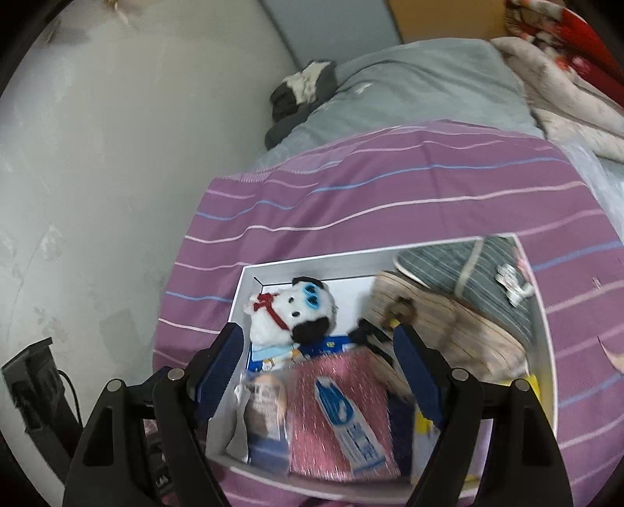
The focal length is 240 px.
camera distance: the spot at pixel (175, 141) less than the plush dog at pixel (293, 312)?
No.

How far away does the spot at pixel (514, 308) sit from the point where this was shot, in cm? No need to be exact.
Around 12 cm.

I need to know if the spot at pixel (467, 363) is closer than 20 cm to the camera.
Yes.

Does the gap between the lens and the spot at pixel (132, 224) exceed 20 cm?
Yes.

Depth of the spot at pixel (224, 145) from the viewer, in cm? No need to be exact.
Its depth is about 50 cm.

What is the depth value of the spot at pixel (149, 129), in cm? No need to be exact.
About 32 cm.

